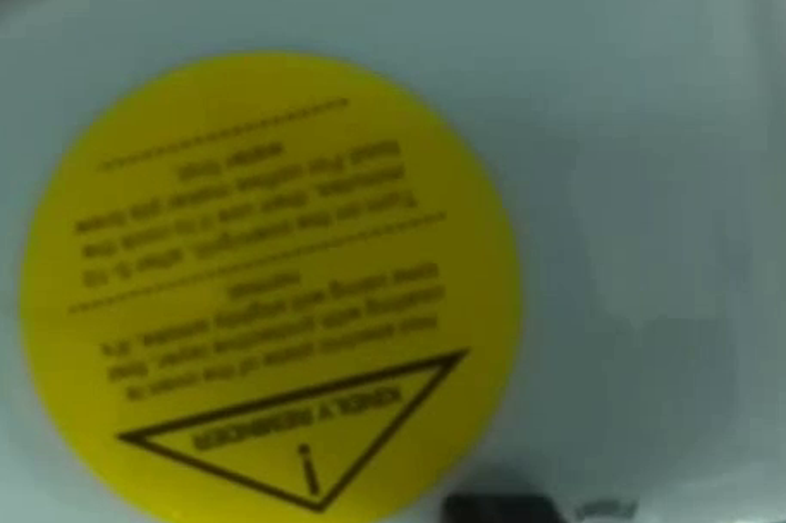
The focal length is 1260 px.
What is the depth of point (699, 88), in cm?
15.5
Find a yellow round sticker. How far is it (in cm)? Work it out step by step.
Position in the image: (274, 283)
Edges: (21, 297), (518, 297)
Size in pixels = 518 - 21 = 497 px
Actual size ~ 6.4 cm
Distance from the camera = focal length * actual size / size in pixels = 1260 * 6.4 / 497 = 16.2 cm
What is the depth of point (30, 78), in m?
0.155
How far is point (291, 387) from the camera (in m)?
0.166
